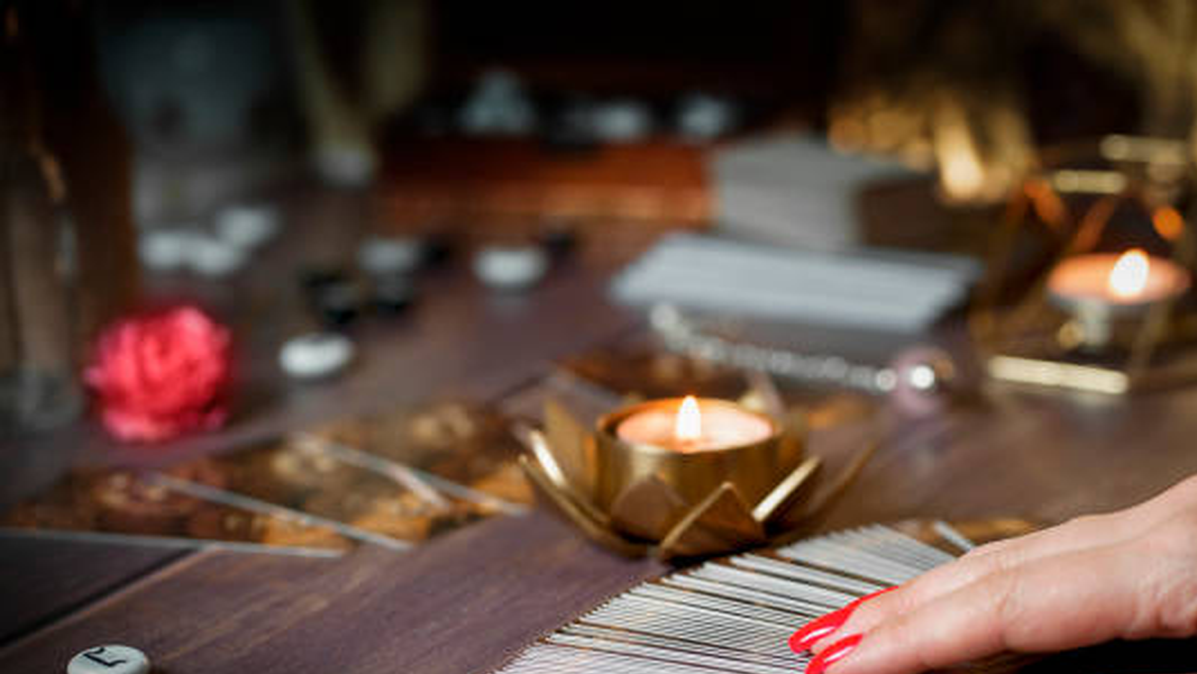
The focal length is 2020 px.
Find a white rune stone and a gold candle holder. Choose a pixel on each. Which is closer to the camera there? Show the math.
White rune stone: pixel (108, 668), depth: about 46.9 cm
Gold candle holder: pixel (679, 484), depth: about 52.2 cm
Comparison: 46.9 < 52.2
Closer: white rune stone
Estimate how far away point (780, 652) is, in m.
0.47
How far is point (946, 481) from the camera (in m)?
0.59
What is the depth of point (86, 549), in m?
0.55
